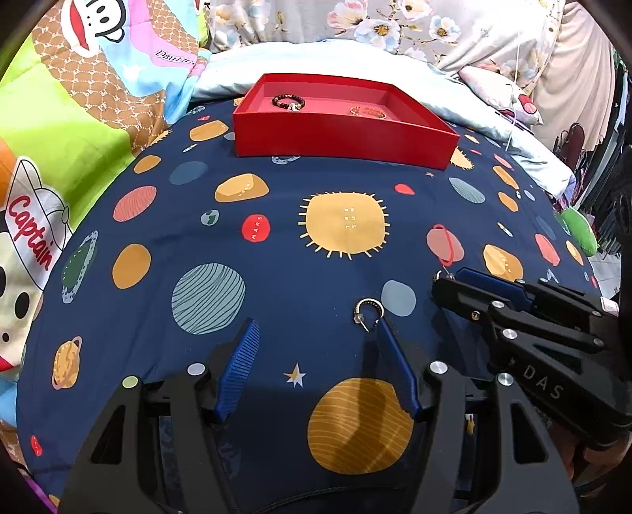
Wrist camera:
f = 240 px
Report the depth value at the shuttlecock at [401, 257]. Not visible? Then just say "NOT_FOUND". NOT_FOUND
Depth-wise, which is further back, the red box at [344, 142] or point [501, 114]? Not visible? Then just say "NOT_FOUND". Point [501, 114]
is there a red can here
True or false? False
